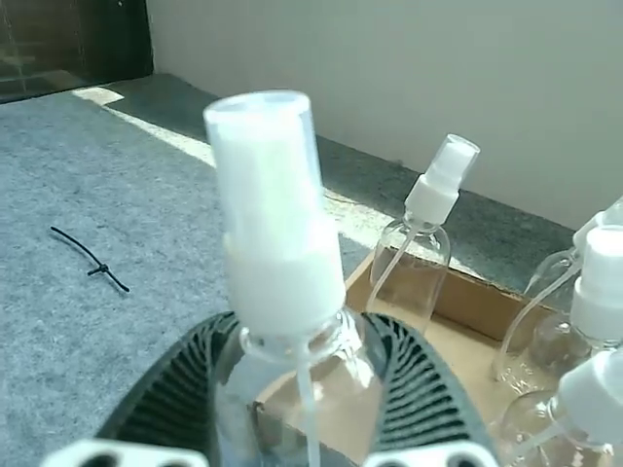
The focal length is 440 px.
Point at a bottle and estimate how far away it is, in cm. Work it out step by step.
Location: (419, 235)
Opposite edges: (395, 303), (455, 135)
Size in pixels = √((455 - 395)² + (303 - 135)²) = 178 px
True size ≈ 10.2 cm
Depth = focal length × true size / size in pixels = 440 × 10.2 / 178 = 25.2 cm
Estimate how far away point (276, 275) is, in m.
0.09
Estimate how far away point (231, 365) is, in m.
0.10
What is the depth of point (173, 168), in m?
0.46
